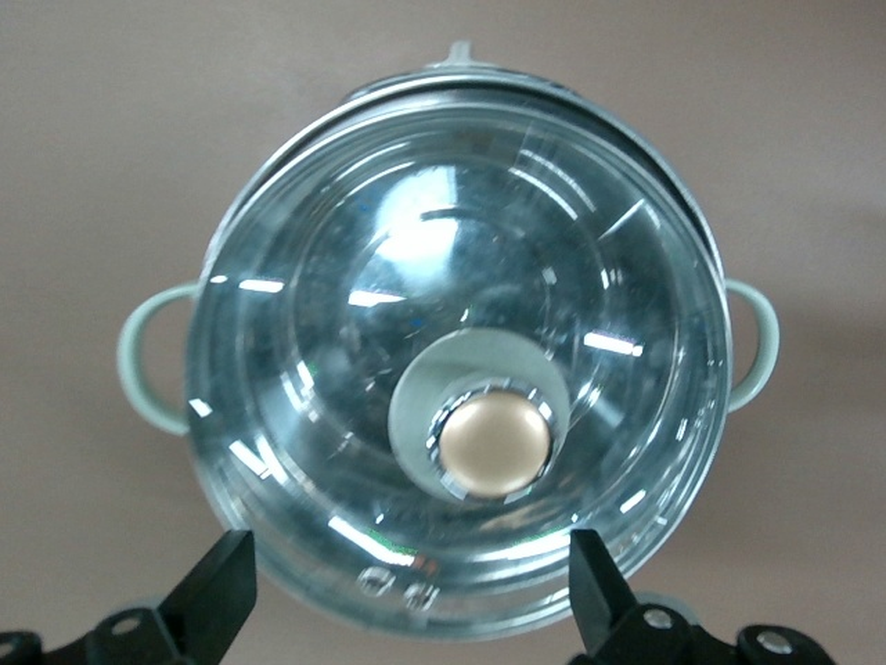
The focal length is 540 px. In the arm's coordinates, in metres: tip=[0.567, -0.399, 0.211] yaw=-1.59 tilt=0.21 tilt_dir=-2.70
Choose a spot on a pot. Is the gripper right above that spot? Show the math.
Pot: pixel (242, 250)
Spot straight below the gripper: (409, 477)
Error right in the picture ≈ -0.066 m
Error up in the picture ≈ 0.080 m
Picture right, in the arm's axes = (cos(yaw), sin(yaw)) = (cos(-1.59), sin(-1.59)) = (-0.019, -1.000)
Picture up, in the arm's axes = (-sin(yaw), cos(yaw)) = (1.000, -0.019)
Move = error right × picture right + error up × picture up = -0.066 × (-0.019, -1.000) + 0.080 × (1.000, -0.019) = (0.081, 0.064) m
Goal = tip + move = (0.567, -0.399) + (0.081, 0.064) = (0.648, -0.335) m
Length of the move = √(0.081² + 0.064²) = 0.103 m
Lined up (within 0.02 m)? 0.103 ≥ 0.02, so no
